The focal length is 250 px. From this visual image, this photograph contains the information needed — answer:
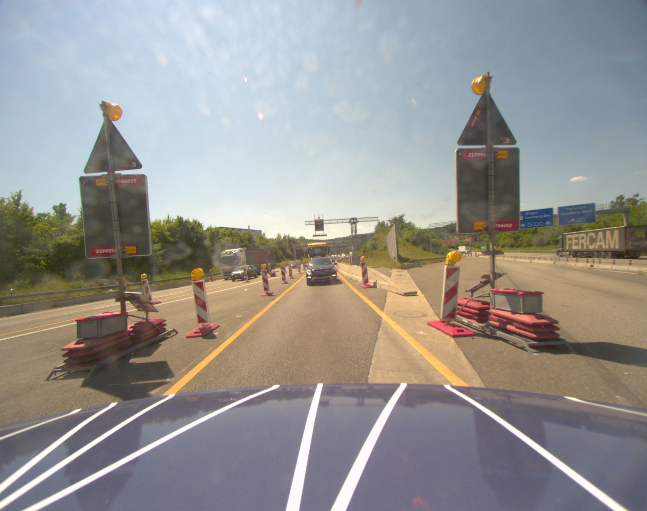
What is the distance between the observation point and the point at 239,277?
1016 inches

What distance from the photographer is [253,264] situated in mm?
35197

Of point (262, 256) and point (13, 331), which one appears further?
point (262, 256)

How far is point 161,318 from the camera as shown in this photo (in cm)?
877

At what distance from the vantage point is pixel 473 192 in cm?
465

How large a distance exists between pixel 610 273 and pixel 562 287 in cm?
858

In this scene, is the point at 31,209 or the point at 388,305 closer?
the point at 388,305

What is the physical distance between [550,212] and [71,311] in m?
66.9

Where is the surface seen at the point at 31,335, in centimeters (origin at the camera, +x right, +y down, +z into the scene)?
(-932, 254, 770)

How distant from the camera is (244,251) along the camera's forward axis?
3302 centimetres

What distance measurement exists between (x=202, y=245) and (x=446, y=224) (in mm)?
52282

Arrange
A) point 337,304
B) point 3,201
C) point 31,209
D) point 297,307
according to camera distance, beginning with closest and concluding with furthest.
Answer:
point 337,304
point 297,307
point 3,201
point 31,209

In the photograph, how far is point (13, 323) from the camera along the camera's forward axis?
1073 centimetres

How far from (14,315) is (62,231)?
87.1ft

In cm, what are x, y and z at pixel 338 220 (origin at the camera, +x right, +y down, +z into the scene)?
(199, -479, 3401)

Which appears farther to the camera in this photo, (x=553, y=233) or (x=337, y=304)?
(x=553, y=233)

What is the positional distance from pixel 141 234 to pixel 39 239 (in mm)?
38360

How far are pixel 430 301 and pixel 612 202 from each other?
198 ft

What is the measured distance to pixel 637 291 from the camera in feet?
29.6

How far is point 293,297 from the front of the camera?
1137 centimetres

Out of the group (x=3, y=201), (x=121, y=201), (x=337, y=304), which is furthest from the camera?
(x=3, y=201)

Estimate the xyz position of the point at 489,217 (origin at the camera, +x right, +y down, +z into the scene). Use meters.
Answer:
(3.07, -0.70, 4.63)

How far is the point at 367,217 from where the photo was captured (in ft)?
110
